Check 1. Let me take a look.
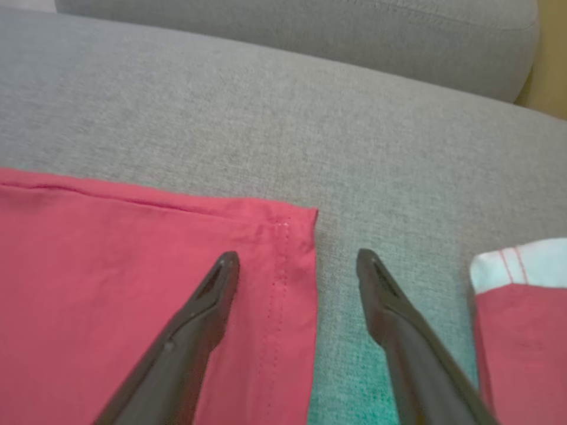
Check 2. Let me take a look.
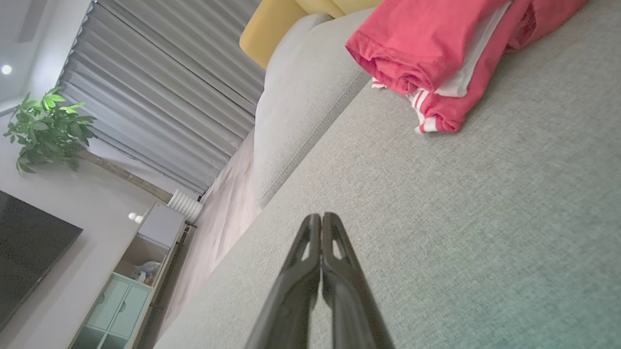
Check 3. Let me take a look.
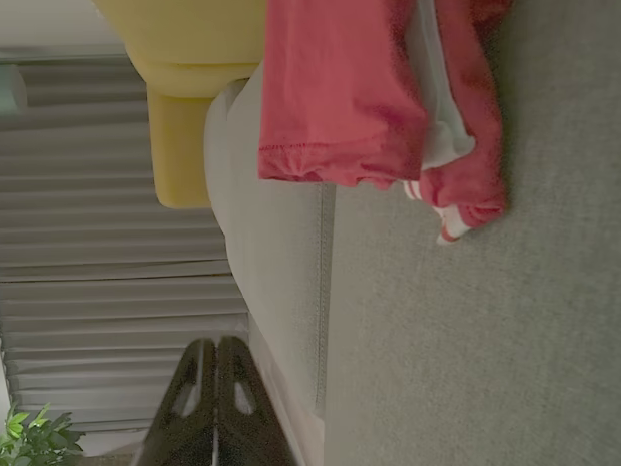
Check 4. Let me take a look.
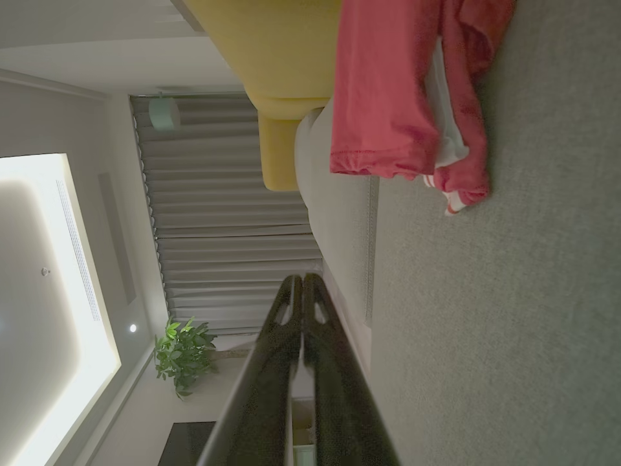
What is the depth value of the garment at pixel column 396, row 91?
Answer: Around 18.3 cm.
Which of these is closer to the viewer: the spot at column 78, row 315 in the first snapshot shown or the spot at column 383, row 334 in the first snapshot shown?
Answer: The spot at column 383, row 334 in the first snapshot shown.
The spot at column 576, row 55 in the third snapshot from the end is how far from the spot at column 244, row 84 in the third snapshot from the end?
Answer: Around 368.6 cm.
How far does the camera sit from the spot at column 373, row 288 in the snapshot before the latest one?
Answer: Around 29.7 cm.
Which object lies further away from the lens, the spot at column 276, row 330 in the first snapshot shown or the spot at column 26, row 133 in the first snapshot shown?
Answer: The spot at column 26, row 133 in the first snapshot shown.
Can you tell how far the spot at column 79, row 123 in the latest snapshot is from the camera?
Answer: Around 287.9 cm.
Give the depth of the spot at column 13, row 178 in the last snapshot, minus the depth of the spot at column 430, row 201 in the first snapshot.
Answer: 197.1 cm.
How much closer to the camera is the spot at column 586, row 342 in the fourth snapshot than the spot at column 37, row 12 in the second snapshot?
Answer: 274.7 cm.
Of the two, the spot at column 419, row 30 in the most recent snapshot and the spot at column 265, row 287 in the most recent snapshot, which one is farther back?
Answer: The spot at column 265, row 287 in the most recent snapshot.
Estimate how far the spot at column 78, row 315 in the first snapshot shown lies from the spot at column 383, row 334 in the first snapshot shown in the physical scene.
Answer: Around 10.3 cm.
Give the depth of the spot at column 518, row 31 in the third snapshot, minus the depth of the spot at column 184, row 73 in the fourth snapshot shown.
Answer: -222.5 cm.
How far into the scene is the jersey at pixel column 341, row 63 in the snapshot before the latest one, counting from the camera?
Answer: Around 21.4 cm.
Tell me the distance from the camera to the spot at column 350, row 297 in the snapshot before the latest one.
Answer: Around 34.4 cm.
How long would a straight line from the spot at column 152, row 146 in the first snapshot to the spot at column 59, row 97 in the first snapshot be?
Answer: Around 6.7 cm.
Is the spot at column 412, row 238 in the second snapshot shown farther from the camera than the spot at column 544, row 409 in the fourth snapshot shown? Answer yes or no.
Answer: Yes.
